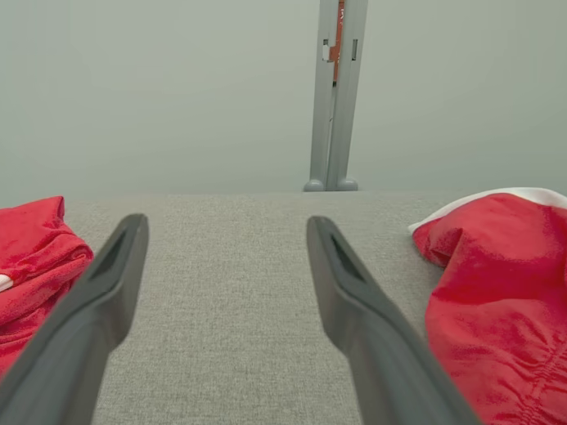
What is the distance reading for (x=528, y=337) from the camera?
210 millimetres

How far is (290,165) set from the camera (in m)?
0.791

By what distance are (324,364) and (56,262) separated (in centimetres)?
19.3

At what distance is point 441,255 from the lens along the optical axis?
33.1 cm

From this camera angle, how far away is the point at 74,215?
0.419 metres

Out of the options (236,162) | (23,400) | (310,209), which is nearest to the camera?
(23,400)

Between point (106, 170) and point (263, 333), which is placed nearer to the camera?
point (263, 333)

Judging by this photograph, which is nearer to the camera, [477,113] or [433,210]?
[433,210]

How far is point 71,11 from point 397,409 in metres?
0.741

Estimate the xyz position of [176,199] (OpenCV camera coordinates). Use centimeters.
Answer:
(-12.5, -1.6, 45.4)

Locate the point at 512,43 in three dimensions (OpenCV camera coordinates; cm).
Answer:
(38.2, -28.6, 73.1)

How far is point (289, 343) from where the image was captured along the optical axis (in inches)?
10.42

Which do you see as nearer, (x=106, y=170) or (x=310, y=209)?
(x=310, y=209)

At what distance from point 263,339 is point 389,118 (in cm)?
59.9

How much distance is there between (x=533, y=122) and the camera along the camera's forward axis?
0.806m

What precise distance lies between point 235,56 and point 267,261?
46.2 cm

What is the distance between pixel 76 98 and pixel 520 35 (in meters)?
0.770

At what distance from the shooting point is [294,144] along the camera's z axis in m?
0.771

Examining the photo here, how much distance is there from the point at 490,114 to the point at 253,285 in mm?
661

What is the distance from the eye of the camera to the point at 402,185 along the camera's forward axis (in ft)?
2.730

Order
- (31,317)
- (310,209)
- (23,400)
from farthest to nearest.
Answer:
(310,209) > (31,317) > (23,400)

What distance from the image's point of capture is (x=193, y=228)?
15.19 inches

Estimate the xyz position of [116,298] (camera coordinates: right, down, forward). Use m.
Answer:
(-0.033, 0.017, 0.075)
